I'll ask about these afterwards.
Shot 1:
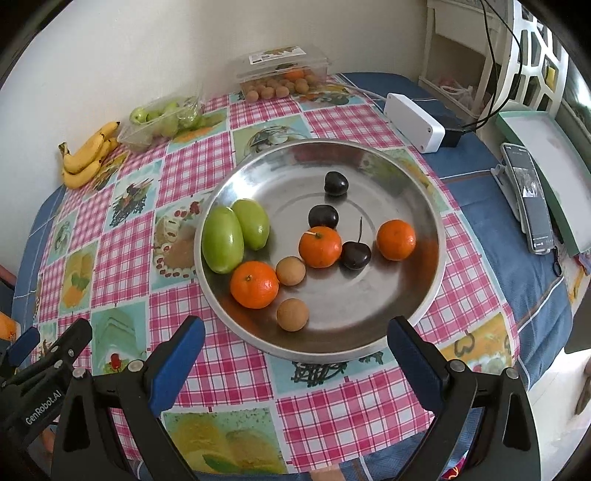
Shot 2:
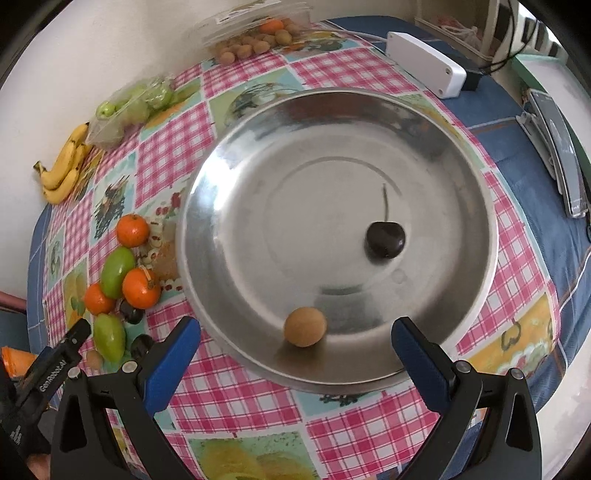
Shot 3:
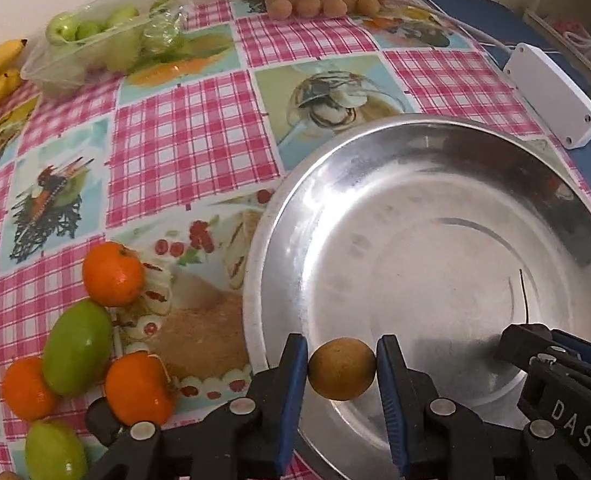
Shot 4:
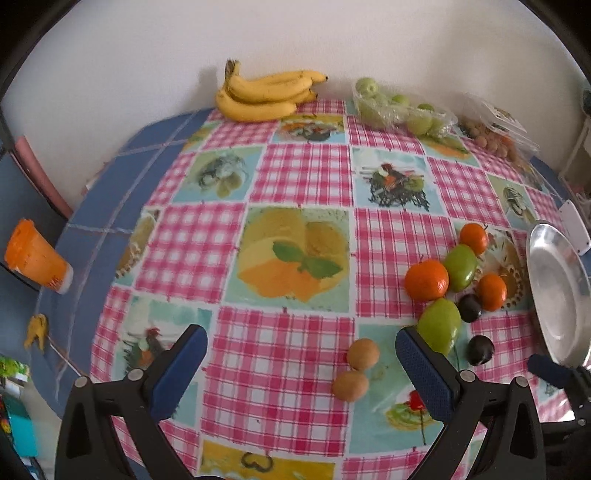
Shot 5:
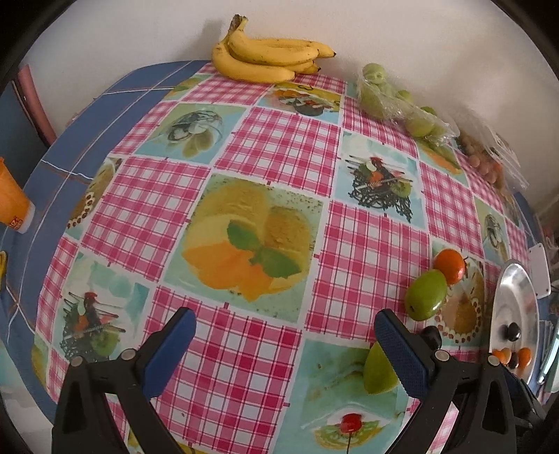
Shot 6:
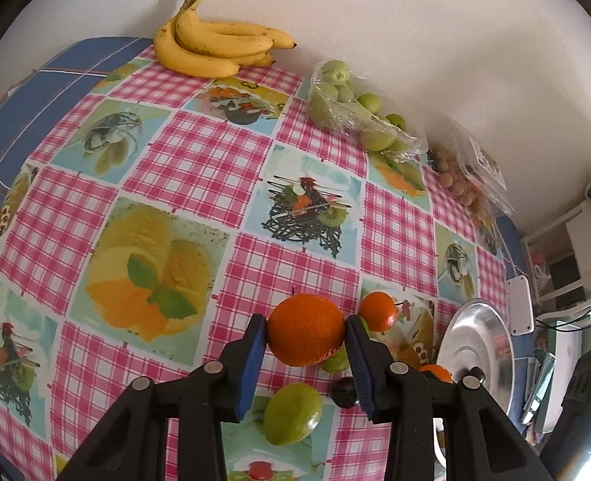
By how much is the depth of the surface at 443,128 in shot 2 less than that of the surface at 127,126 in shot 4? 321 millimeters
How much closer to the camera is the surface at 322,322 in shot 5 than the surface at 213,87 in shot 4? 230 millimeters
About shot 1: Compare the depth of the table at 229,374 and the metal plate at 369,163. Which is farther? the metal plate
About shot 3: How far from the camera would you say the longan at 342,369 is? 112 millimeters
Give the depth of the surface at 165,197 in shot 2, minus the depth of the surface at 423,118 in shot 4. -69 millimeters
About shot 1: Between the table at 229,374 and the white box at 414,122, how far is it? 378 millimeters
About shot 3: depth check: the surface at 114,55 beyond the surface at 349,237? yep
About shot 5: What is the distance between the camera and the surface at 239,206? 187 millimeters
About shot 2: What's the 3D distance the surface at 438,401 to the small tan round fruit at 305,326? 89 millimeters
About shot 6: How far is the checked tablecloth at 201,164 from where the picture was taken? 225 millimeters
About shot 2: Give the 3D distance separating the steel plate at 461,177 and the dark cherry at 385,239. 84 millimeters
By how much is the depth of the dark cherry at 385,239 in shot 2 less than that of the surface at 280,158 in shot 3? 81 millimeters
